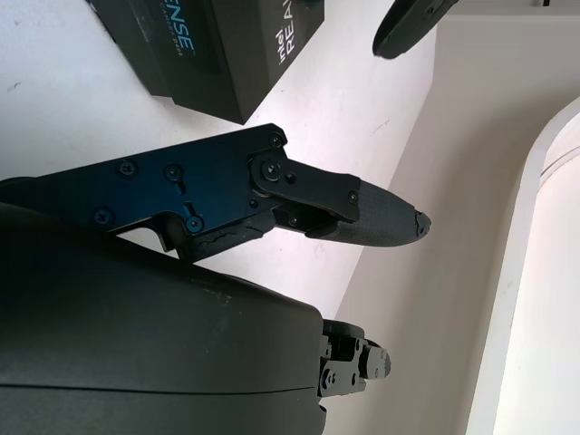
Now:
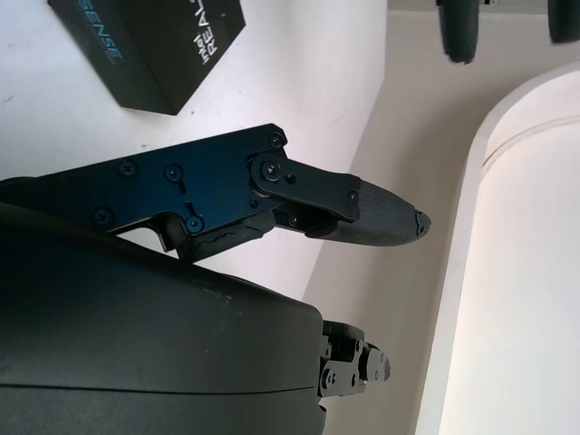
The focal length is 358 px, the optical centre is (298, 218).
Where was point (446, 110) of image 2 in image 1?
[499, 115]
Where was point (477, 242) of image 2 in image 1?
[530, 260]
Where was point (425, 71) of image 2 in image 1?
[477, 74]
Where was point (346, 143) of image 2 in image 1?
[391, 149]
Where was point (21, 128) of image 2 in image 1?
[29, 122]
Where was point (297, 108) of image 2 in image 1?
[342, 109]
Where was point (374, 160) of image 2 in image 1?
[418, 168]
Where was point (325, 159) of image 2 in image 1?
[368, 166]
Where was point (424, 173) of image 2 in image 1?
[472, 183]
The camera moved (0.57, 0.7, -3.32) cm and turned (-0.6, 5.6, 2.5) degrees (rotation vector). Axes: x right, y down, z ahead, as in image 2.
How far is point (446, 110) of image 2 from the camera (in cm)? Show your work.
Same point in image 1: (499, 115)
Lens distortion: small
With the camera's turn undone = (499, 115) rotated by (0.6, -5.6, -2.5) degrees = (451, 108)
Disparity in x = 451 - 446 = 5 px, too small to triangulate
Depth ≈ 113.0 cm
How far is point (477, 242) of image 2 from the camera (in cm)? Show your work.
Same point in image 1: (530, 260)
Lens distortion: small
With the camera's turn undone = (530, 260) rotated by (0.6, -5.6, -2.5) degrees = (484, 245)
Disparity in x = 484 - 477 = 7 px, too small to triangulate
Depth ≈ 92.1 cm
